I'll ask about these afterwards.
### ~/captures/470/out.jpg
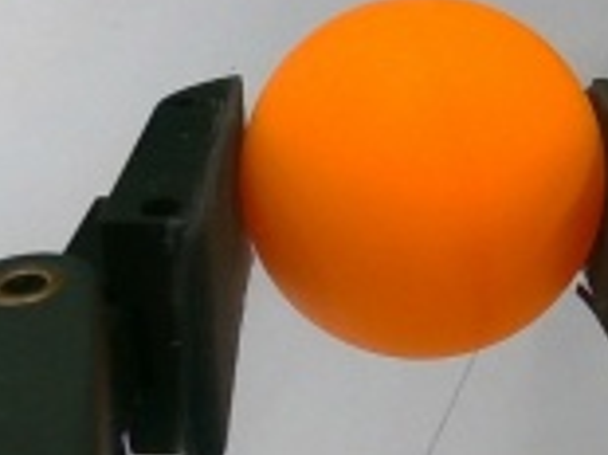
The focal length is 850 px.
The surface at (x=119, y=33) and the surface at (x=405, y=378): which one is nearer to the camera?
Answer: surface at (x=405, y=378)
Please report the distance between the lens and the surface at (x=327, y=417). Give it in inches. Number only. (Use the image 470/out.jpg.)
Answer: 10.5
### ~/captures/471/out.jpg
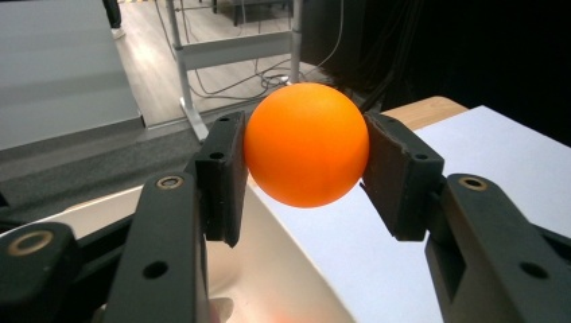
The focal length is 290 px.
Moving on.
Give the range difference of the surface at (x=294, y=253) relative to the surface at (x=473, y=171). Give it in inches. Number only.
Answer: -11.0
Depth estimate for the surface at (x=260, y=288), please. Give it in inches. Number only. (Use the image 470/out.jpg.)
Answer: 11.7
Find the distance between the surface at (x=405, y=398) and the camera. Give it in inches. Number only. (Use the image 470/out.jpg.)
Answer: 10.7
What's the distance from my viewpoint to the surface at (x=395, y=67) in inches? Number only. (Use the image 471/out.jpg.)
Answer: 62.4
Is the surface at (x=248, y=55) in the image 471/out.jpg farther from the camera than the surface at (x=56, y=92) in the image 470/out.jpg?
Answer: yes
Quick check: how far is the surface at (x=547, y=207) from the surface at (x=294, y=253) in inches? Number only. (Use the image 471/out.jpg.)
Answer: 16.9
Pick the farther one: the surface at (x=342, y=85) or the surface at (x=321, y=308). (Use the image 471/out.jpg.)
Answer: surface at (x=342, y=85)
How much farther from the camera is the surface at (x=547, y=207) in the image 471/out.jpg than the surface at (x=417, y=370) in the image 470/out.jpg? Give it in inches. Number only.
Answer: 5.2
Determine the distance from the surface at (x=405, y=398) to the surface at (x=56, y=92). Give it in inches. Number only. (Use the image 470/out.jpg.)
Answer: 7.9
